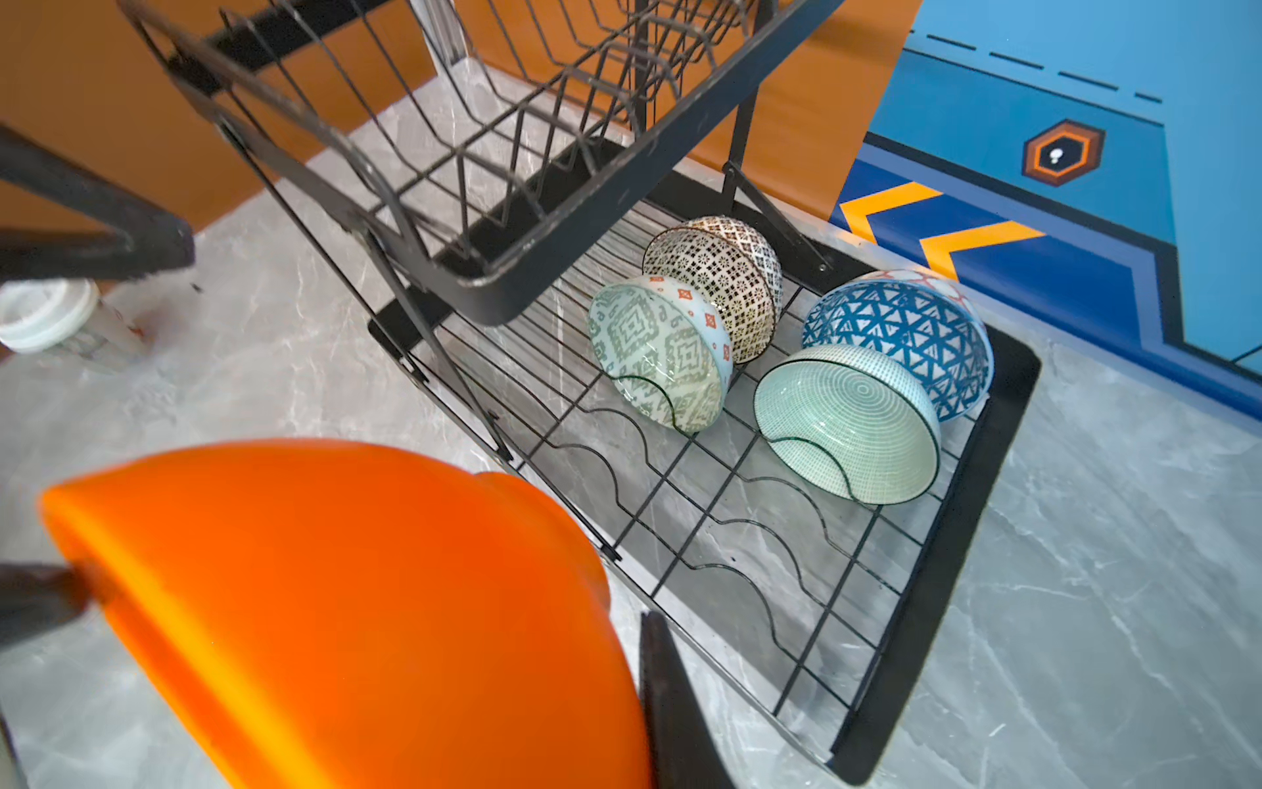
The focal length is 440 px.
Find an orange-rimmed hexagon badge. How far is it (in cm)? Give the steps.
Pixel: (1062, 154)
Endpoints: (1051, 127), (1076, 177)
Span in the image = sqrt((1076 - 1051)^2 + (177 - 127)^2) = 56 px
Real span ≈ 4.1 cm
Depth = focal length * real span / span in the image = 440 * 4.1 / 56 = 32.2 cm
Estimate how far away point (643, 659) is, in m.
0.082
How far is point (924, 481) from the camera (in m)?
0.264
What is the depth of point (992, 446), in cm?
28.5
